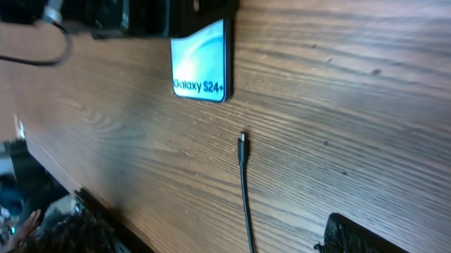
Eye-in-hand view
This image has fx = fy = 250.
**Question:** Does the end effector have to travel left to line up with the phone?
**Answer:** Yep

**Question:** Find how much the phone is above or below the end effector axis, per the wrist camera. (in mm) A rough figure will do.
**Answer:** Up by 41 mm

